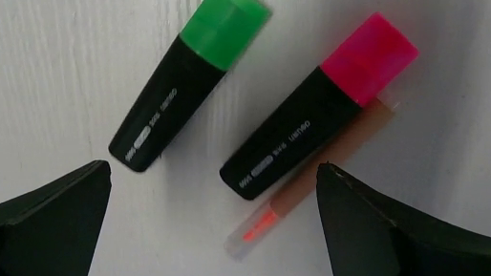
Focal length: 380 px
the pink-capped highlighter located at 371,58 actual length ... 10.2cm
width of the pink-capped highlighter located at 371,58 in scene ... 2.8cm
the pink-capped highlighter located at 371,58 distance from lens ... 15.3cm
